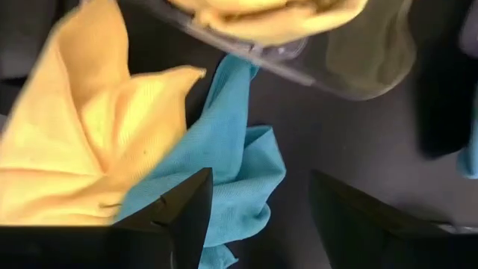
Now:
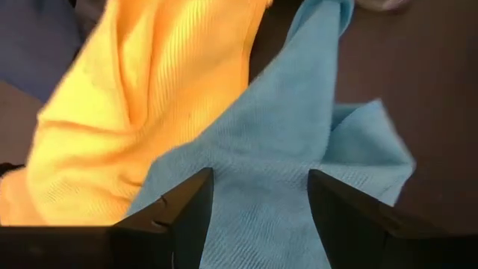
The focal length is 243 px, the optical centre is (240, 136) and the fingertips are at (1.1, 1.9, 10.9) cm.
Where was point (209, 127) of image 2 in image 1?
[164, 159]
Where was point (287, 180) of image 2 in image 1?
[222, 195]
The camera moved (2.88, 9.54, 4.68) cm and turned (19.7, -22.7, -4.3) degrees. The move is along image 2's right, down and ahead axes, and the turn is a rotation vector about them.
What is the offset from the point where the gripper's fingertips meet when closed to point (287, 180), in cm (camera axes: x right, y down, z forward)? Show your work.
Match in image 1: (222, 195)
Lens distortion: small
With the camera's turn undone = (222, 195) rotated by (-19.7, 22.7, 4.3) degrees = (318, 305)
Shift in y = 305 - 180 = 125 px
Pixels from centre = 305 - 136 = 169 px
Depth = (focal length * move down - pixels from centre * move ahead) / shift = (243 * 9.54 - 169 * 4.68) / 125 = (2318.22 - 790.92) / 125 = 1527.3 / 125 = 12.2 cm
Right of the camera = (x - centre x) * depth / focal length = (287 - 240) * 12.2 / 243 = 2.4 cm
Down from the camera = (y - centre y) * depth / focal length = (180 - 136) * 12.2 / 243 = 2.2 cm
Offset = (right, down, depth) - fingertips = (2.4, 2.2, 12.2) - (1.1, 1.9, 10.9) = (1.3, 0.3, 1.3) cm
Between the fingers? maybe
